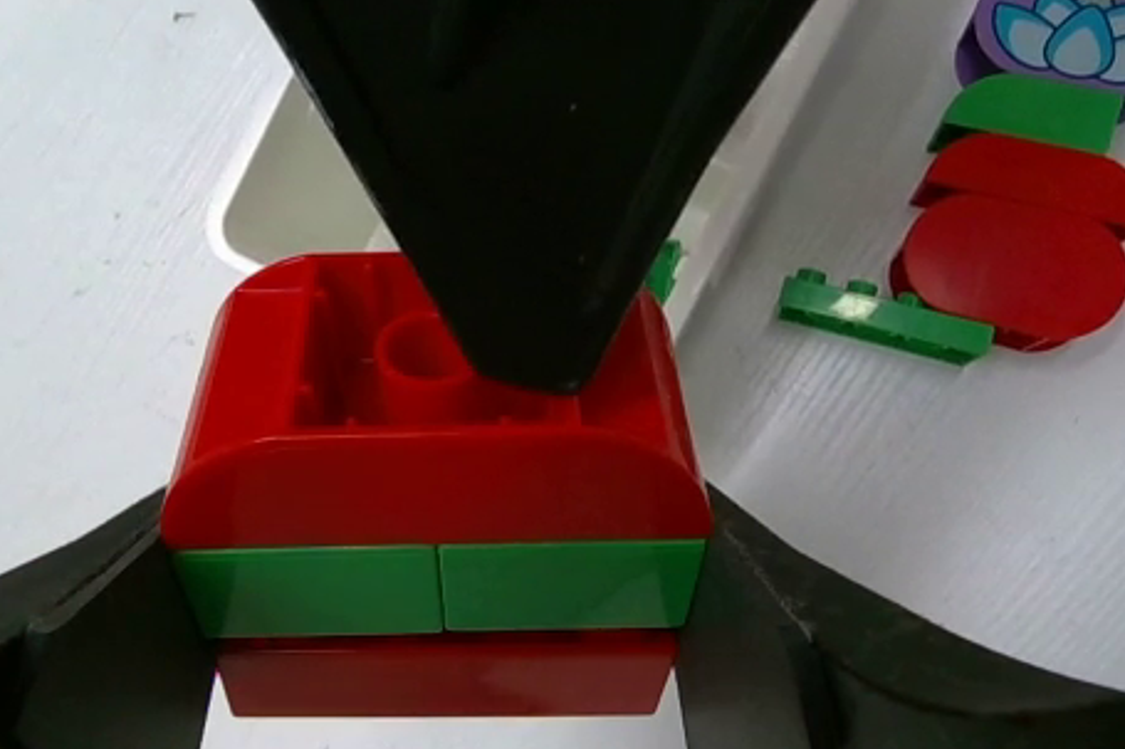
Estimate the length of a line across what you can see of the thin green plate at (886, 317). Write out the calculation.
True span ≈ 6.3 cm
Edge pixels: (782, 291), (991, 344)
Span in pixels = √((991 - 782)² + (344 - 291)²) = 216 px
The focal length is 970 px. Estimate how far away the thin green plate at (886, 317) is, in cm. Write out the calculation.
Depth = focal length · true span / span in pixels = 970 · 6.3 / 216 = 28.3 cm
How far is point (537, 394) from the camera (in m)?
0.106
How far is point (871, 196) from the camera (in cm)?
33.3
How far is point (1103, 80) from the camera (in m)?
0.289
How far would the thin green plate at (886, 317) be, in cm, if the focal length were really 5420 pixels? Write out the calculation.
Depth = focal length · true span / span in pixels = 5420 · 6.3 / 216 = 158.1 cm
